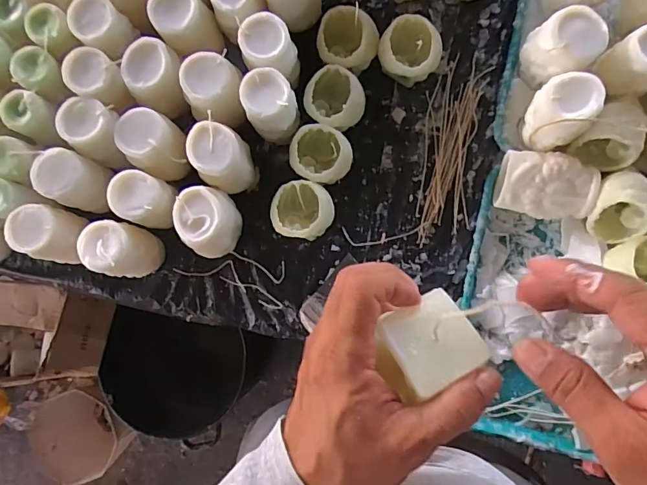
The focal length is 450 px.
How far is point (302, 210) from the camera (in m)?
0.548
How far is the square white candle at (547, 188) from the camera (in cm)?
56.1
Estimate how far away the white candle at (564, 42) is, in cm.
54.6
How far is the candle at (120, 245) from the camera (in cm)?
56.3
